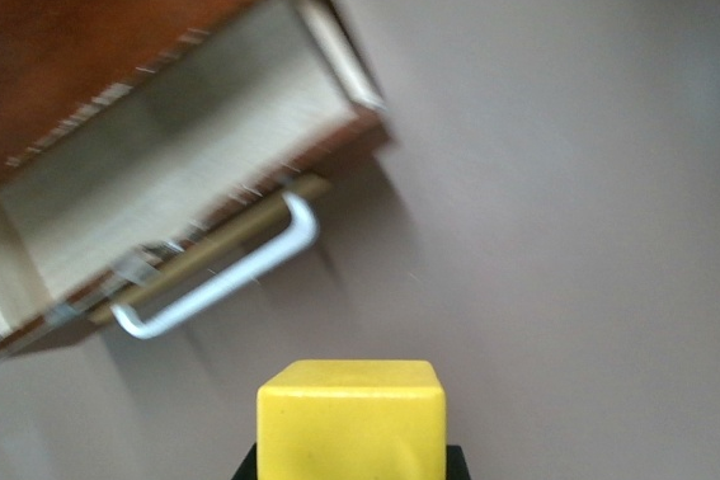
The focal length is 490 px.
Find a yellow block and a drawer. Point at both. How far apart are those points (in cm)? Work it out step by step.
Yellow block: at (352, 431), depth ≈ 13.8 cm
Drawer: at (165, 170), depth ≈ 39.5 cm
Offset in the image plane ≈ 22.0 cm
Depth offset = 39.5 - 13.8 = 25.7 cm
Total distance = √(offset in the image plane² + depth offset²) = √(22.0² + 25.7²) = 33.8 cm
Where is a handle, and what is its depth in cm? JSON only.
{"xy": [301, 234], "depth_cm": 32.9}
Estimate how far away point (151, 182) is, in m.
0.40
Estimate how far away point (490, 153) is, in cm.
47.5
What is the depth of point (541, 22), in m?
0.47
